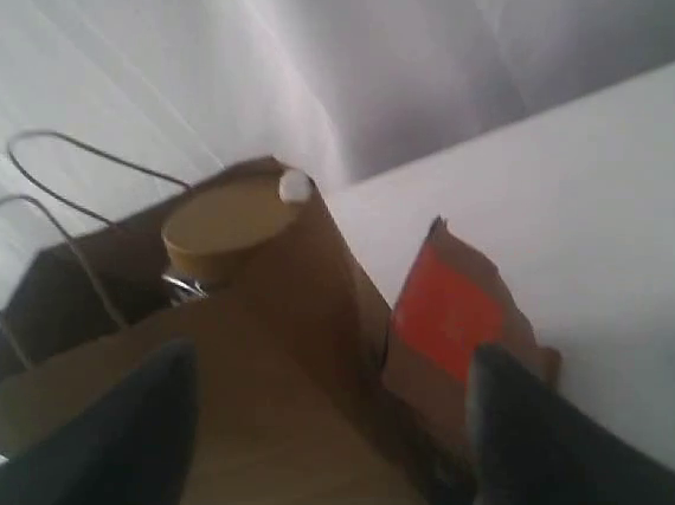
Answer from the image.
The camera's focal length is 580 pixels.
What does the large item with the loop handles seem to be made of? It seems to be made of brown paper.
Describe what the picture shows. A tilted, slightly blurry view shows a brown bag with a round gold-brown lid at its opening, a smaller brown item with a red patch beside it, a white surface, pale draped material behind, and dark gripper fingers at the bottom.
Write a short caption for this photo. A brown bag with loop handles on a white surface, seen up close by a gripper.
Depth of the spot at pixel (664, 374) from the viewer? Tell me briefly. Its depth is about 17.0 inches.
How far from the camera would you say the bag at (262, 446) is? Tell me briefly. Roughly 14.9 inches.
